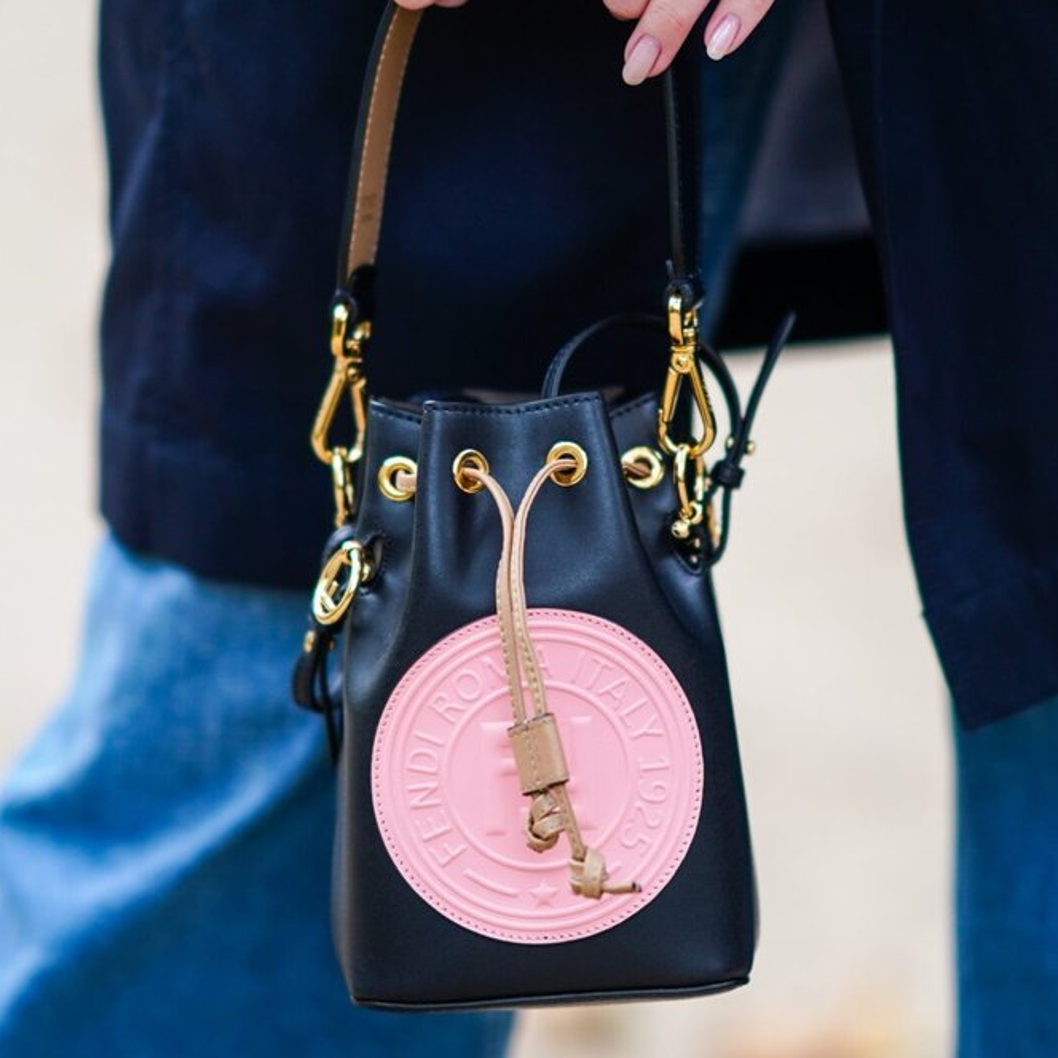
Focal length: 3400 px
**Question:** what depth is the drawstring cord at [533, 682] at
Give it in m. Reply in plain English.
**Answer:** The distance between the lens and the drawstring cord at [533, 682] is 0.988 m.

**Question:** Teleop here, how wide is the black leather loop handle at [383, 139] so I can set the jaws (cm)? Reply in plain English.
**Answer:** For the black leather loop handle at [383, 139], the width is 10.4 cm.

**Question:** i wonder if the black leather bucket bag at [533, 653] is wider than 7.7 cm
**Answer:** Yep.

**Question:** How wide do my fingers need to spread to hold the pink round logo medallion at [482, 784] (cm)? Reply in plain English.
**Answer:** Width-wise, the pink round logo medallion at [482, 784] comes in at 9.9 cm.

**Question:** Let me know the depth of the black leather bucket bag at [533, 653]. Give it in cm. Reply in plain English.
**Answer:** Relative to the camera, the black leather bucket bag at [533, 653] sits at a depth of 99.0 cm.

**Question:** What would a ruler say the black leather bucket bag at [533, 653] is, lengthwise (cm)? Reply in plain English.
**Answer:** The physical length of the black leather bucket bag at [533, 653] comes to roughly 29.3 cm.

